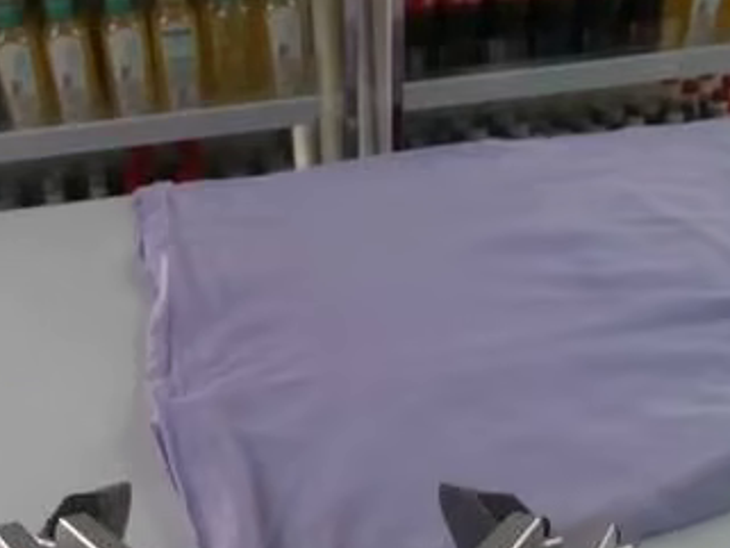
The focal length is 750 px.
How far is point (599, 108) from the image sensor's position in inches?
57.95

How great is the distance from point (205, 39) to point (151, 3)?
85mm

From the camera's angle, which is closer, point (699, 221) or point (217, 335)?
point (217, 335)

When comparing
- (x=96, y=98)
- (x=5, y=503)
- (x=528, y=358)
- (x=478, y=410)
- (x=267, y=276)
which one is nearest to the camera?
(x=5, y=503)

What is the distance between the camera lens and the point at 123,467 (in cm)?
26.9

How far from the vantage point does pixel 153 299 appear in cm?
38.3

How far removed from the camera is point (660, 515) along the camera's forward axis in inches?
9.94

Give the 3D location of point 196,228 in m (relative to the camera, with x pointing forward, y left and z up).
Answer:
(0.461, 0.106, 0.028)

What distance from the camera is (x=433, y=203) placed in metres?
0.496

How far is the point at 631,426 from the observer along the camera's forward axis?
0.978 ft

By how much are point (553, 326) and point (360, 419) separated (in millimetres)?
114

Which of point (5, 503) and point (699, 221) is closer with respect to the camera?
point (5, 503)

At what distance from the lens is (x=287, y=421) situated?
0.975 feet

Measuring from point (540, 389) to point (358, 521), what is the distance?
0.105 meters

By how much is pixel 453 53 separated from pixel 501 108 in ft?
0.944

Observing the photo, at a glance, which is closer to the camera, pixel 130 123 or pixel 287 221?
pixel 287 221

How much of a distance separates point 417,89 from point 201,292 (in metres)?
0.764

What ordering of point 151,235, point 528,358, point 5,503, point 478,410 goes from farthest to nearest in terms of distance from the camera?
point 151,235 > point 528,358 > point 478,410 > point 5,503

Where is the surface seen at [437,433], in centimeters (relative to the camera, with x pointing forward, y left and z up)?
(29.3, -2.7, -6.1)

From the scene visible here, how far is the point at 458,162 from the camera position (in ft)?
1.825

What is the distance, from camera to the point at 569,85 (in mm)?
1169

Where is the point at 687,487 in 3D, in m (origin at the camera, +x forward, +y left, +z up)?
(0.259, -0.103, -0.070)

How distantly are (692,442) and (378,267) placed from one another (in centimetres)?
18.1
